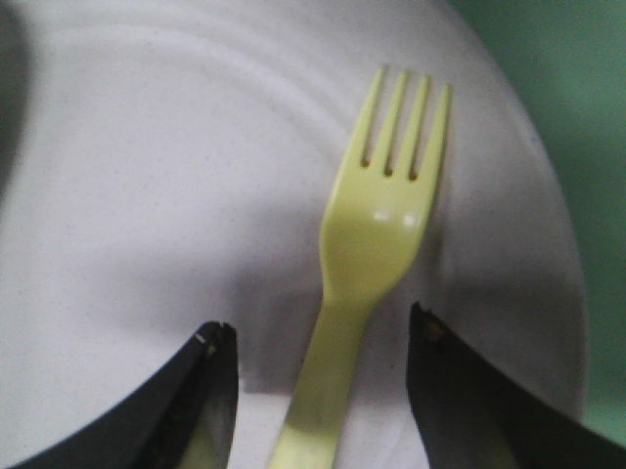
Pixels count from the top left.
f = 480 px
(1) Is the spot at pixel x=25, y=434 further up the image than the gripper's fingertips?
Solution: no
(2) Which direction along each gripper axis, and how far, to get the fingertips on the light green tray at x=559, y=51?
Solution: right: 6 centimeters, up: 7 centimeters and forward: 3 centimeters
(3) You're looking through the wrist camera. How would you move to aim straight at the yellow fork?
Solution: right: 1 centimeter and up: 3 centimeters
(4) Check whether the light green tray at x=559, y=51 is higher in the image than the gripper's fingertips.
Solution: yes
